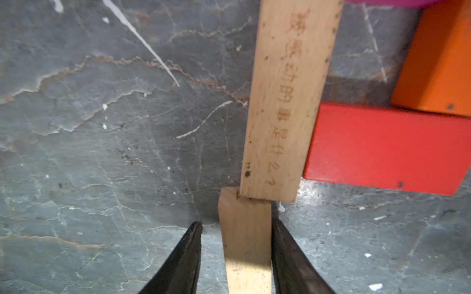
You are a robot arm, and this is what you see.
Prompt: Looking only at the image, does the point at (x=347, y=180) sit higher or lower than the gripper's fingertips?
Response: Higher

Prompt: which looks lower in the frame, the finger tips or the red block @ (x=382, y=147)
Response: The finger tips

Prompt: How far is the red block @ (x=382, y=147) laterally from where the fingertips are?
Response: 5.5 cm right

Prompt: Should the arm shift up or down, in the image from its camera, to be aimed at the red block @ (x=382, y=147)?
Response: Up

